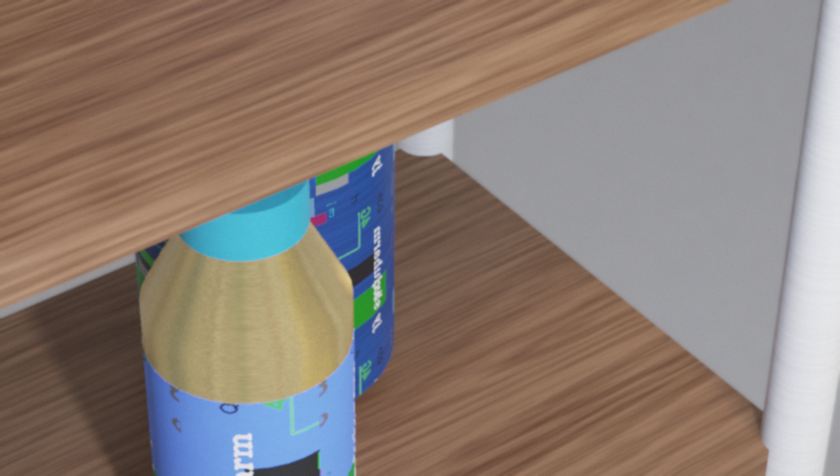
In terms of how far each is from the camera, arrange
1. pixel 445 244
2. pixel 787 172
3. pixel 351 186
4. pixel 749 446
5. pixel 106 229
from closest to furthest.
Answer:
pixel 106 229, pixel 351 186, pixel 749 446, pixel 445 244, pixel 787 172

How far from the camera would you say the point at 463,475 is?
596 mm

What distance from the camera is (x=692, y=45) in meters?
2.62

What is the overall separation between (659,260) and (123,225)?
1914 millimetres

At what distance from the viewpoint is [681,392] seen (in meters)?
0.62

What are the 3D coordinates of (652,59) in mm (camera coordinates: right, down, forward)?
(262, -201, 2595)

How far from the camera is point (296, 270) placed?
1.673ft

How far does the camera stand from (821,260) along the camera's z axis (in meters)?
0.56

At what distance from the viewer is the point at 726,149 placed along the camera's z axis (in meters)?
2.46

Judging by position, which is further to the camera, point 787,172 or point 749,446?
point 787,172

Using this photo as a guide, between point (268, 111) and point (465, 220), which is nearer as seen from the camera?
point (268, 111)

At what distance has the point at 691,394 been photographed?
0.62m

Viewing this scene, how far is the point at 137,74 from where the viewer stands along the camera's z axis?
0.45 m

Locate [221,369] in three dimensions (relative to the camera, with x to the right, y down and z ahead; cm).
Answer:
(-4.4, 2.9, 51.0)

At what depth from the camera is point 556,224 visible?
7.727 ft

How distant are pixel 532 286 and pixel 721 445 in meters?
0.08

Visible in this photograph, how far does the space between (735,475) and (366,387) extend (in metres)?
0.10

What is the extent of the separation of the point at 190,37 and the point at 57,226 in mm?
64

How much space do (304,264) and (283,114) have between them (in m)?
0.08

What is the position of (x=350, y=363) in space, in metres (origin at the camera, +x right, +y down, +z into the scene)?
(-0.016, 0.029, 0.533)

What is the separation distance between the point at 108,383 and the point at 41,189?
20.9 centimetres

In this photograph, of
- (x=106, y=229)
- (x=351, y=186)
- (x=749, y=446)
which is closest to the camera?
(x=106, y=229)
